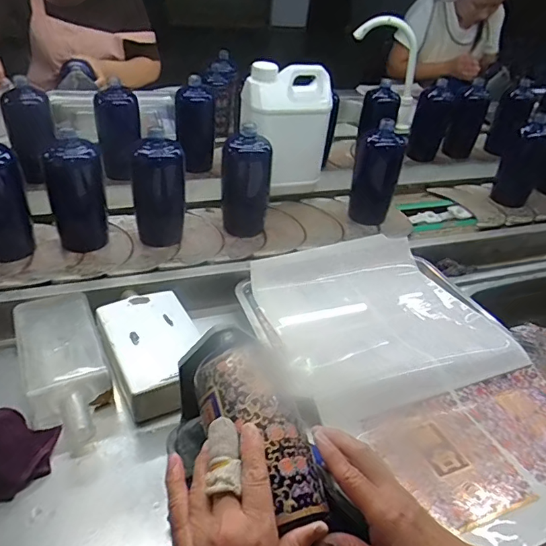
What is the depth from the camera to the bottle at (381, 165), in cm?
89.7
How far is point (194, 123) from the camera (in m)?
0.977
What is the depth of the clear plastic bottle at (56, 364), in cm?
56.7
